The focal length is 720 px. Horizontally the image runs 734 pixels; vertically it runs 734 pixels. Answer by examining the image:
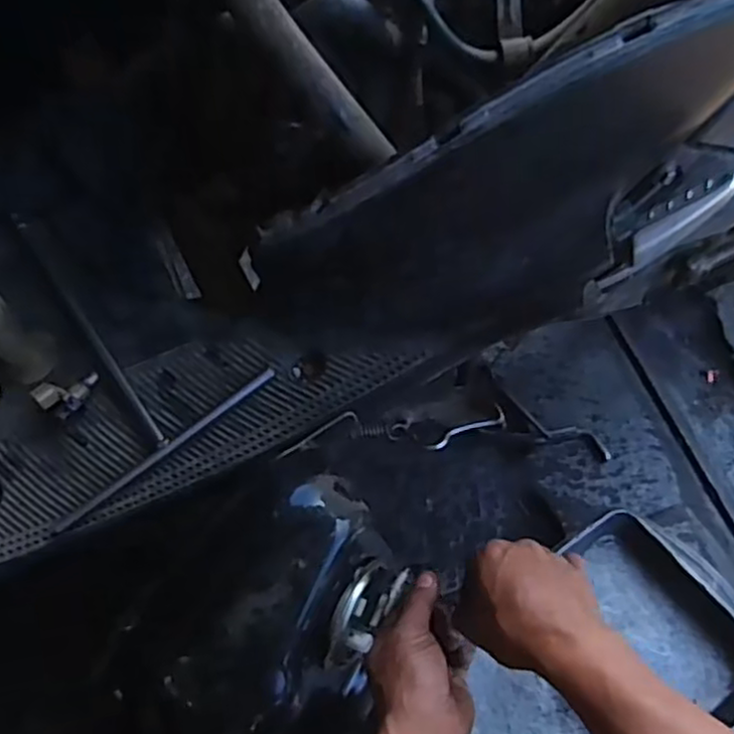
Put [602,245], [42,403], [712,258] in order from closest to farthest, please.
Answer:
[602,245]
[42,403]
[712,258]

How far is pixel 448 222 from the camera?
18.61 inches

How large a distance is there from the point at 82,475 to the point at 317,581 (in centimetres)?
20.4

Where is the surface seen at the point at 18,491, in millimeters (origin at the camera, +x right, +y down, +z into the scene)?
(-261, 98, 546)

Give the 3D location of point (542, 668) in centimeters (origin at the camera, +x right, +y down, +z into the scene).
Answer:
(10.5, 18.0, 39.9)

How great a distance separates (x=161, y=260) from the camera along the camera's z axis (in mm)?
622

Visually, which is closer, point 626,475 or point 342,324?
point 342,324

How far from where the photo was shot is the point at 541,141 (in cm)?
42.8

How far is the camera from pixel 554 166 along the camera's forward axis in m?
0.44

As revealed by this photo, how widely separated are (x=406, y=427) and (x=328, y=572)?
154mm

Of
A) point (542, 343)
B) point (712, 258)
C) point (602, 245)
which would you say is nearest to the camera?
point (602, 245)

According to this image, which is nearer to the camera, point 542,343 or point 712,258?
point 712,258

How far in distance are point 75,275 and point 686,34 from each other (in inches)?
18.59

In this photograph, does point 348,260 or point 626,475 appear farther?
point 626,475

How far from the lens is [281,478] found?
504 millimetres

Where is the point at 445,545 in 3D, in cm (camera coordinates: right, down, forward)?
(8.9, 20.3, 77.8)

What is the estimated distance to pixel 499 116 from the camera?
1.374 feet

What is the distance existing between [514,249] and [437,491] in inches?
15.48

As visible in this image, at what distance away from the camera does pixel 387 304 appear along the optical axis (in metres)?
0.52

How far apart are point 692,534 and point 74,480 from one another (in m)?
0.64

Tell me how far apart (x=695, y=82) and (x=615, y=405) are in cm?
50.0

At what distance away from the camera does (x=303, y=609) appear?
477 mm

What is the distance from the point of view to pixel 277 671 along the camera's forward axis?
469 mm
